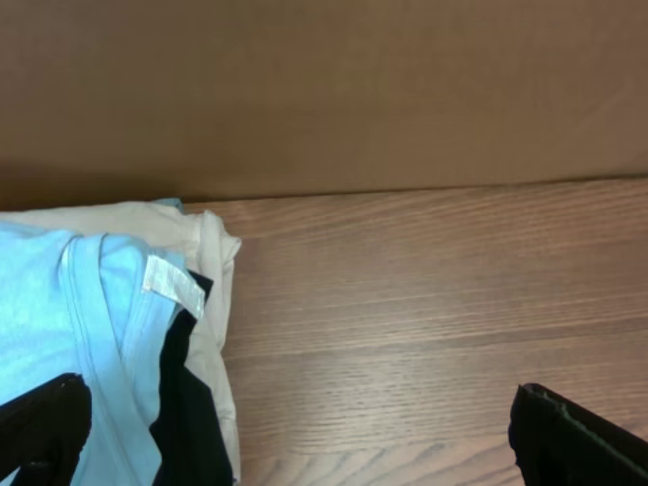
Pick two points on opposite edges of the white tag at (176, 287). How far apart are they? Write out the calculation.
Real size ~ 4.4 cm
Opposite edges: (146, 270), (203, 302)
Apparent size = sqrt((203 - 146)**2 + (302 - 270)**2) = 65 px
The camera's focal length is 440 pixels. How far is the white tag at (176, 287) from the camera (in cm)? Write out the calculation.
Depth = focal length * real size / apparent size = 440 * 4.4 / 65 = 29.8 cm
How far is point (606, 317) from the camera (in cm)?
44.7
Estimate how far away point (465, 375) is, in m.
0.419
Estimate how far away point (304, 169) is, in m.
0.422
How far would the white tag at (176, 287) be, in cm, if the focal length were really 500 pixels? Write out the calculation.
Depth = focal length * real size / apparent size = 500 * 4.4 / 65 = 33.8 cm
